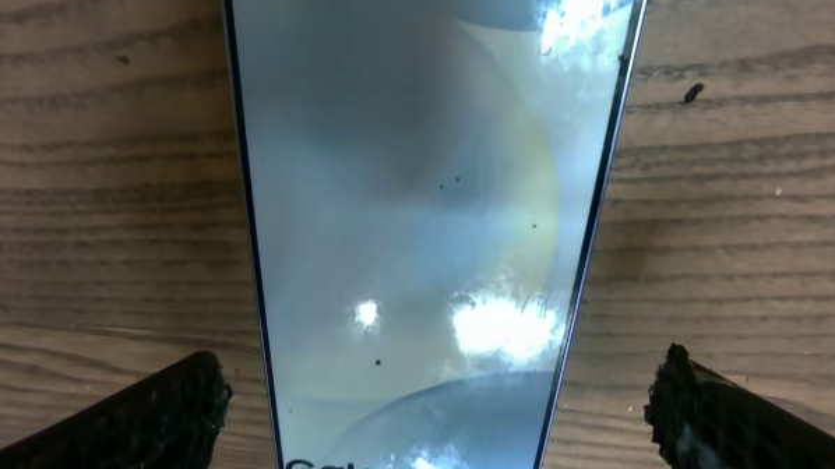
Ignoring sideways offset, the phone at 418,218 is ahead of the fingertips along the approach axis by 1.6 cm.
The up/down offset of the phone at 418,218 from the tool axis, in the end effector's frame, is 3.0 cm up.
